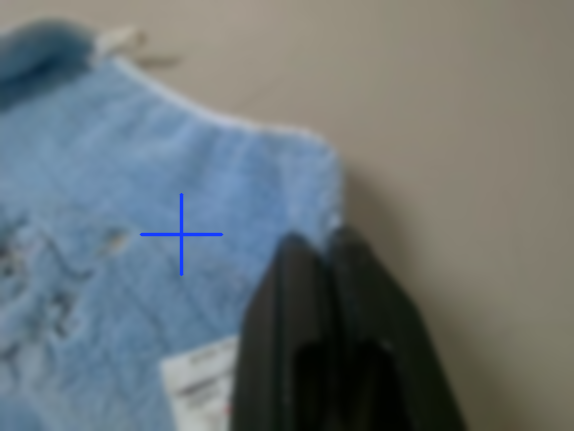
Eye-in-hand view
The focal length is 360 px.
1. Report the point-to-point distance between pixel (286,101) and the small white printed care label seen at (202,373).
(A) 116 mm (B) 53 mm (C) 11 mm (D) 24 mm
A
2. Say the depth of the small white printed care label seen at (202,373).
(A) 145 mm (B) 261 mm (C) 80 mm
C
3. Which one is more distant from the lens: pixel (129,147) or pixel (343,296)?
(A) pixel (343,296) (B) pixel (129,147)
B
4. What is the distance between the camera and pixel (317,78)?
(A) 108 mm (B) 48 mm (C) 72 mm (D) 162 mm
D
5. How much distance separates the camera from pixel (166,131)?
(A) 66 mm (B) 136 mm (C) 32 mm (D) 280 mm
B
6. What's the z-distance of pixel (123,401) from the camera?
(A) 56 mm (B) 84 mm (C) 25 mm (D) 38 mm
B
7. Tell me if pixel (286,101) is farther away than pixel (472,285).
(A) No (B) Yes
B
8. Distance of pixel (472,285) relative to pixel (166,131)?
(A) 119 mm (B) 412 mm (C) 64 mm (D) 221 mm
A
